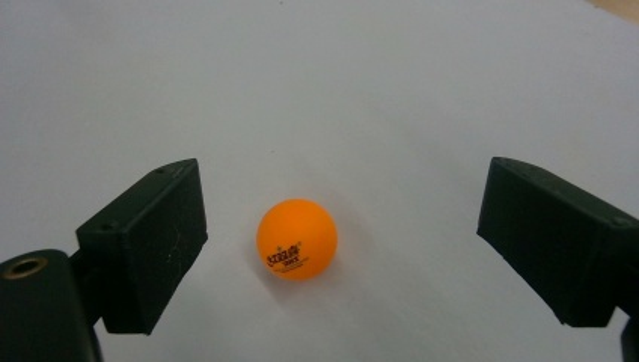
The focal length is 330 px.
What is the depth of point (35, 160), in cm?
20.4
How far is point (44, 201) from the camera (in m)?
0.191
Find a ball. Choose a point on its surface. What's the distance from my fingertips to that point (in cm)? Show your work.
Where the fingertips would meet: at (344, 205), depth ≈ 11.2 cm
Ball: at (296, 239), depth ≈ 14.5 cm
Ahead = object depth - fingertip depth = 14.5 - 11.2 = 3.3 cm
Right of the fingertips ≈ -1.9 cm
Down from the fingertips ≈ 1.7 cm
Total distance = √(ahead² + right² + down²) = √(3.3² + (-1.9)² + 1.7²) = 4.2 cm
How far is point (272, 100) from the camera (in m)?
0.229
